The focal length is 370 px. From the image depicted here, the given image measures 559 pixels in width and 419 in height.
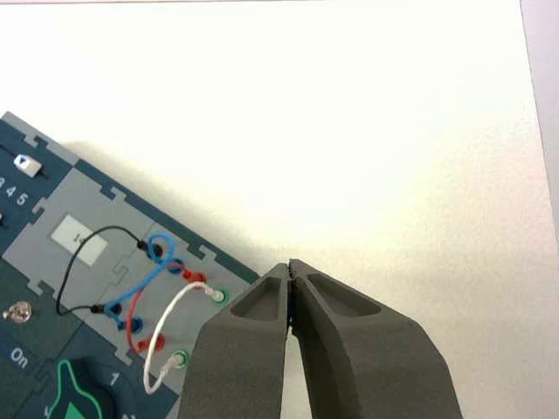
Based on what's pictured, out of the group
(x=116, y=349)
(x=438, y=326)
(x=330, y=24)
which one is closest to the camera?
(x=116, y=349)

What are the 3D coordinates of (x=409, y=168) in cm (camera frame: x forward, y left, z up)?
(41.5, -14.3, 4.6)

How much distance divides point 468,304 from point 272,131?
0.277 metres

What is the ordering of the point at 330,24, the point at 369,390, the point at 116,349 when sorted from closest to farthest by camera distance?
the point at 369,390, the point at 116,349, the point at 330,24

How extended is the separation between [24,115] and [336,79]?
1.274ft

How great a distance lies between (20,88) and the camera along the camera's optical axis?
46.1cm

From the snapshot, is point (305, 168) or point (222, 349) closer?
point (222, 349)

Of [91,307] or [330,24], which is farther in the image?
[330,24]

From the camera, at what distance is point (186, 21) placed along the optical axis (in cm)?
48.1

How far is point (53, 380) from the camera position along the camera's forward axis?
0.938 ft

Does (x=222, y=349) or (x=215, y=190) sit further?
(x=215, y=190)

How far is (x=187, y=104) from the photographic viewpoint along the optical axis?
1.464 feet

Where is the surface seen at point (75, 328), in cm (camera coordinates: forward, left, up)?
(29.7, 16.6, -9.7)

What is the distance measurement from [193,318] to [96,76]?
1.139 feet

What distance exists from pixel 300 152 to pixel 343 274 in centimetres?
14.4

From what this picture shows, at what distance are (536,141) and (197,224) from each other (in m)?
0.387

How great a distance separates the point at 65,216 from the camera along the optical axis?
32.5cm

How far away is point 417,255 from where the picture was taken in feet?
1.278

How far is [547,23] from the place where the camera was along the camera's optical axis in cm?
42.6

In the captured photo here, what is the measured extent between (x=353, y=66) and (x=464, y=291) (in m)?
0.284

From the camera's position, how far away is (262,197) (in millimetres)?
411

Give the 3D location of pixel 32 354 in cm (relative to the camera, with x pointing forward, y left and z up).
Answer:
(29.2, 19.9, -11.8)

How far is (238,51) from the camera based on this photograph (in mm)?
465
